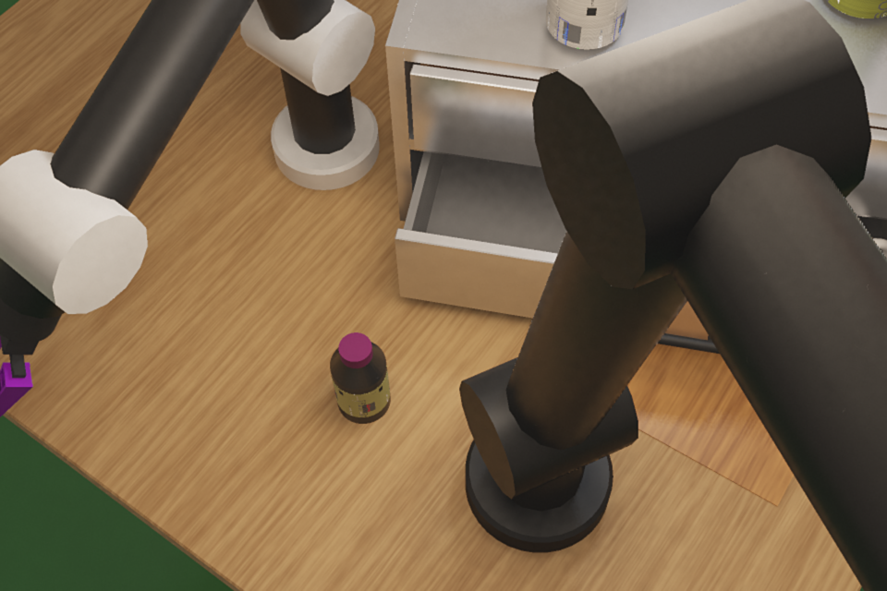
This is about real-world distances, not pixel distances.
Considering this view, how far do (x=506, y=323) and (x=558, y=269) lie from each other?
1.675ft

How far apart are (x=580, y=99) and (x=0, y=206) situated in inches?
21.16

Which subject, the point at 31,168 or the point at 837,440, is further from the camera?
the point at 31,168

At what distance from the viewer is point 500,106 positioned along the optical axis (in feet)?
3.358

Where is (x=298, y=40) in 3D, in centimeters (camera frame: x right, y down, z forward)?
(-13.6, -24.0, 107.8)

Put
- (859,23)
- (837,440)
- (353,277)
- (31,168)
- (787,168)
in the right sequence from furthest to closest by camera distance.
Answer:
1. (353,277)
2. (859,23)
3. (31,168)
4. (787,168)
5. (837,440)

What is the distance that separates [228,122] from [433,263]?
0.358 metres

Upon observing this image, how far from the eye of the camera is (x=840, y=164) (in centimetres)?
49.3

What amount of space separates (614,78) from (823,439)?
6.59 inches

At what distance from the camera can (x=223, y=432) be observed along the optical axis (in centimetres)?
110.5

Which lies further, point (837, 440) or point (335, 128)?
point (335, 128)

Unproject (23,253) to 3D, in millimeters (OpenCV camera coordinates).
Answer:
(-309, -31, 845)

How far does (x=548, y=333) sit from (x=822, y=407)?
280 millimetres

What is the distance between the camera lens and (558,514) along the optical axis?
1.020m

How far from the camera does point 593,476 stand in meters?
1.039

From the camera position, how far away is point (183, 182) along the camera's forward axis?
4.143 feet

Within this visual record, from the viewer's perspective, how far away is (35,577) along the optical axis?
198.0 centimetres

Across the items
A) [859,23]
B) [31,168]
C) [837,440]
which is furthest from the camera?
[859,23]

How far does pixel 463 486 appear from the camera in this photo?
1073 mm

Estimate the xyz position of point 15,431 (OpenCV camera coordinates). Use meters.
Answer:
(-0.794, 0.253, 2.125)

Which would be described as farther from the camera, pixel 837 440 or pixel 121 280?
pixel 121 280

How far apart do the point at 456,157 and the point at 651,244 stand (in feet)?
2.588

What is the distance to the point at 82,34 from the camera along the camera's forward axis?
4.530 ft
